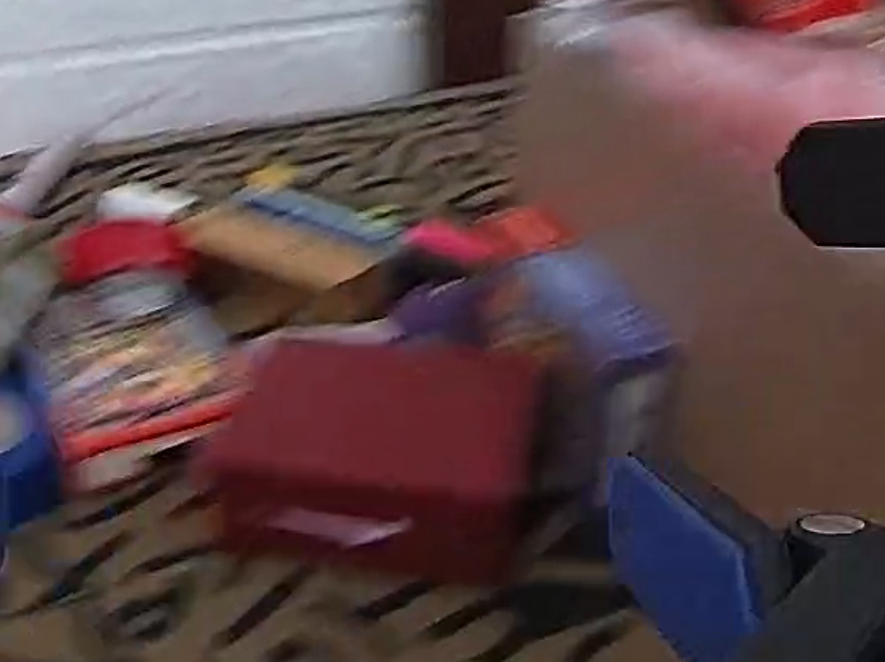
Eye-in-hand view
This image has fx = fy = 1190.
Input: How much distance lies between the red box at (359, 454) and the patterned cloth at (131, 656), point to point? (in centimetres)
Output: Looks like 6.7 cm.
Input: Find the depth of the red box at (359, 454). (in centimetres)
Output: The camera is 25.8 cm from the red box at (359, 454).
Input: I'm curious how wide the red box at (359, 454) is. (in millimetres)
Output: Around 71 mm across.
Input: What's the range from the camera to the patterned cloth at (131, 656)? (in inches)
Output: That's 9.3 in.
